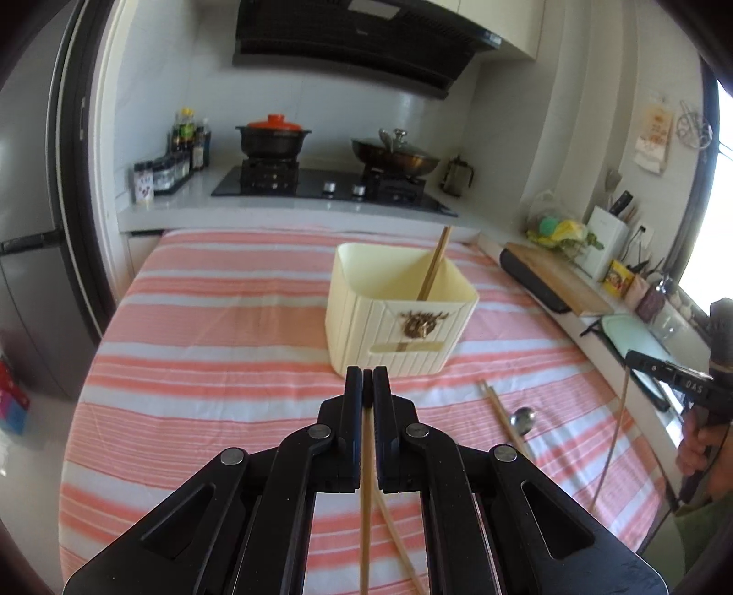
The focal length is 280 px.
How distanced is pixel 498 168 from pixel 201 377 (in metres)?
1.180

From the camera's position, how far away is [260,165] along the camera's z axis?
2.487 feet

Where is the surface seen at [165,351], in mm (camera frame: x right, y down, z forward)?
(-256, 62, 296)

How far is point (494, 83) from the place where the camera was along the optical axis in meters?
0.867

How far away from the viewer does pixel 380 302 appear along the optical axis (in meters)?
0.273

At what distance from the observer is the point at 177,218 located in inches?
21.28

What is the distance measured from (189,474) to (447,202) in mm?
1123

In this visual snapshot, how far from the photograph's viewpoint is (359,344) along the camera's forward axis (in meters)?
0.304

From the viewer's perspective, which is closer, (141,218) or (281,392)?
(281,392)

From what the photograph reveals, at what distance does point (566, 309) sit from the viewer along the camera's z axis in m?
0.513

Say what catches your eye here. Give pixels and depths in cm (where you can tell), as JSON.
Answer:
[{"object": "wok", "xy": [394, 153], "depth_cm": 76.6}, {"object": "wooden chopstick", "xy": [366, 503]}, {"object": "red-lidded pot", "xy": [273, 135], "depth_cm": 68.9}, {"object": "cream ribbed utensil holder", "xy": [398, 316], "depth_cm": 28.7}]

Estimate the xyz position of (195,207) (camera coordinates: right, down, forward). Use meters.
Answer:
(-0.395, -0.224, 0.553)

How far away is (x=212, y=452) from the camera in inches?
8.72

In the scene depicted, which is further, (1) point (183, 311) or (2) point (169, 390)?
(1) point (183, 311)

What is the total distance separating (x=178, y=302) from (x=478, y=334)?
0.493 m

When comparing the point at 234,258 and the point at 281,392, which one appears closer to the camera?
the point at 281,392

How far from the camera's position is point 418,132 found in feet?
3.599

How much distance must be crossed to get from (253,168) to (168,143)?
39.3 centimetres
